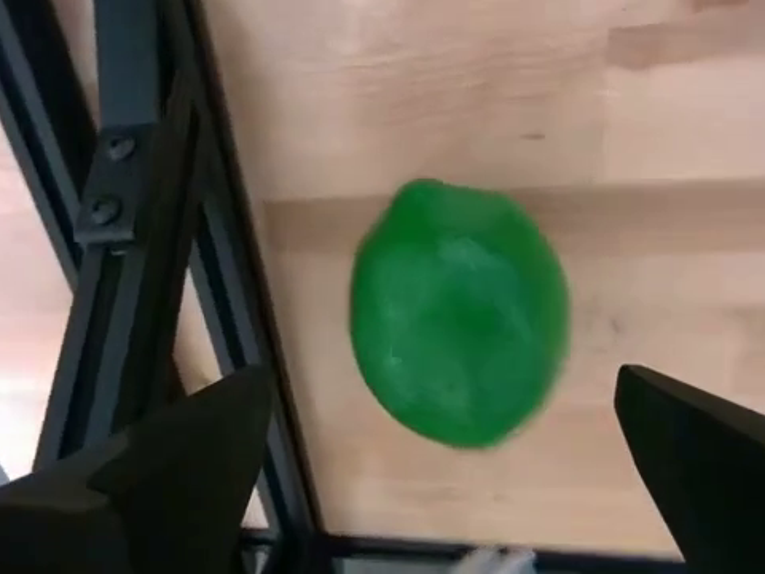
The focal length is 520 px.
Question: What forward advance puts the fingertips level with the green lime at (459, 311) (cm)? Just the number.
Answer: 2.9

